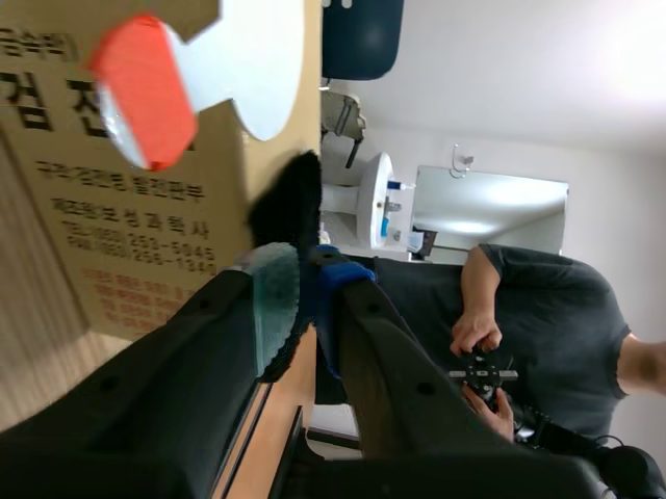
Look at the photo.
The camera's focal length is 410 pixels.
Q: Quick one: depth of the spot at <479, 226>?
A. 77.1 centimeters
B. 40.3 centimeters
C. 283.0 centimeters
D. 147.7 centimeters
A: C. 283.0 centimeters
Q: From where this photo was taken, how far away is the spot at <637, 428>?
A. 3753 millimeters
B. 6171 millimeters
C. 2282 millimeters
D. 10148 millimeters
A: C. 2282 millimeters
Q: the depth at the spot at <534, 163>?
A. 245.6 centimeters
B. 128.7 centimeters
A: A. 245.6 centimeters
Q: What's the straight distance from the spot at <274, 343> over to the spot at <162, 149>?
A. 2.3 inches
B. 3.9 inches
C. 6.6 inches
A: A. 2.3 inches
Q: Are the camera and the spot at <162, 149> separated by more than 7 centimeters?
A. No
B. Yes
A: B. Yes
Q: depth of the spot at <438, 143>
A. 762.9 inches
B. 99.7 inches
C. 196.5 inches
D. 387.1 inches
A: B. 99.7 inches
